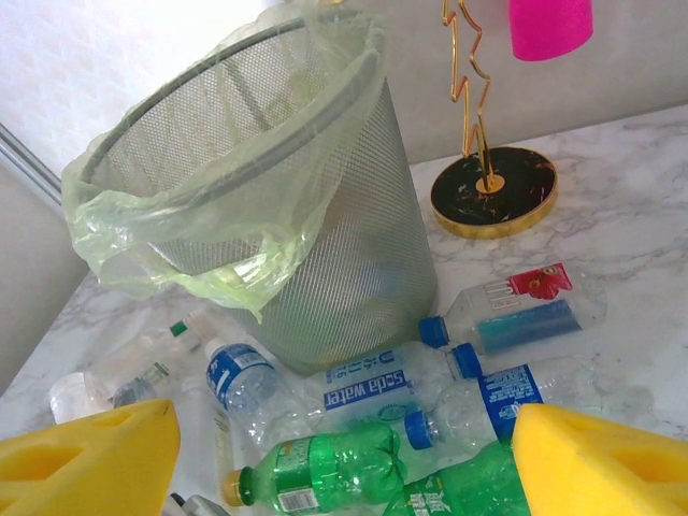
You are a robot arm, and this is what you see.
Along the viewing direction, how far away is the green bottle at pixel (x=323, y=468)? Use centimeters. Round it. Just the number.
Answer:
34
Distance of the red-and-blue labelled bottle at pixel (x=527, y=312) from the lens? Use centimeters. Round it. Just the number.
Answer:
38
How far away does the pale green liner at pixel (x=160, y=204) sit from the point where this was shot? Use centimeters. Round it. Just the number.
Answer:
23
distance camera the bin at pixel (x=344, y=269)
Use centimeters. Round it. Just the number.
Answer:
32
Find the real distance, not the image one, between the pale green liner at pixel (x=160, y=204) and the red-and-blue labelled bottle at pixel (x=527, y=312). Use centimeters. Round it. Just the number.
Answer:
31
